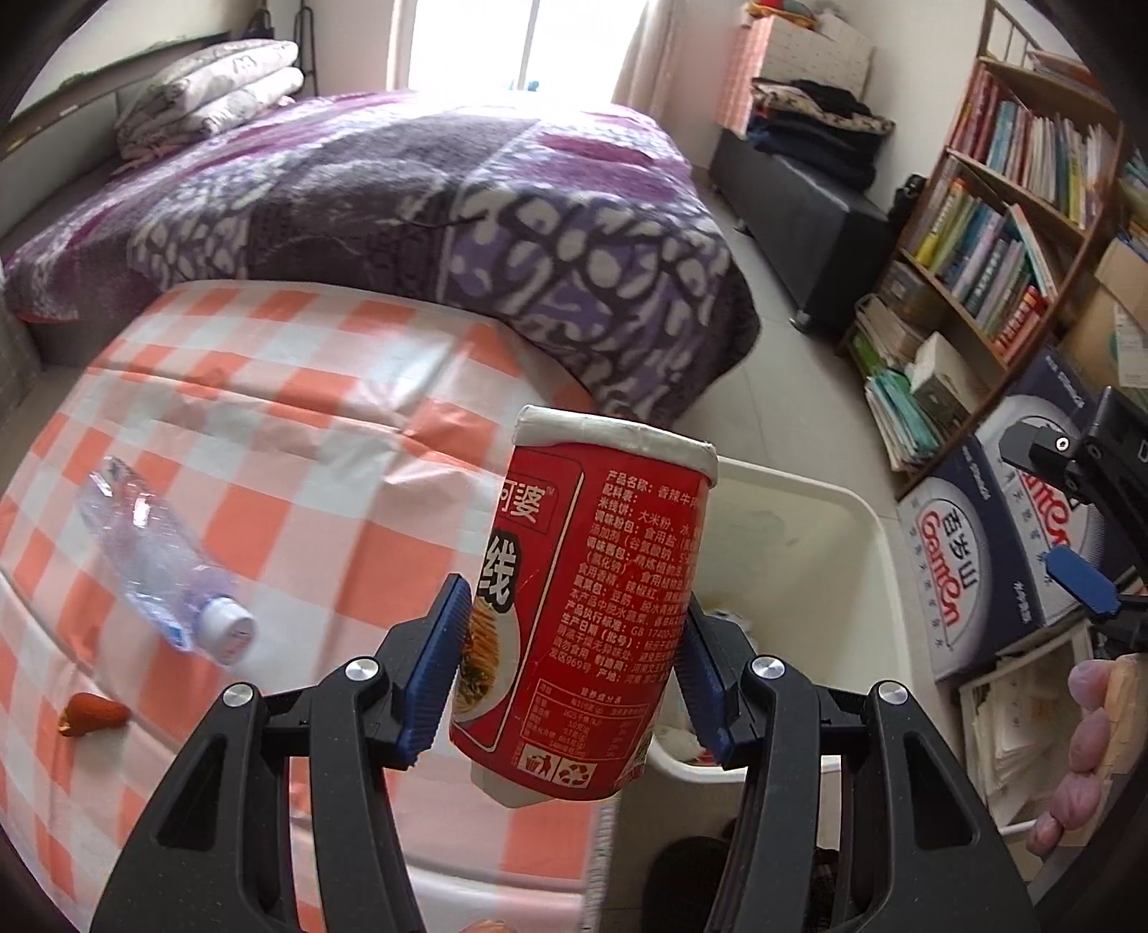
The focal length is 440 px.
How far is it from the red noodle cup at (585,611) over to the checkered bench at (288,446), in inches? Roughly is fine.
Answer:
10
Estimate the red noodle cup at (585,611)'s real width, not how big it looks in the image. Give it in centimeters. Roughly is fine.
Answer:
5
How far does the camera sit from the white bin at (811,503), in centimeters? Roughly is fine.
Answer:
33
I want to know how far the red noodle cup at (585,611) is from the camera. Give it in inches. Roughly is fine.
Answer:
3
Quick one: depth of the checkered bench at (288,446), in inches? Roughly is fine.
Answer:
10
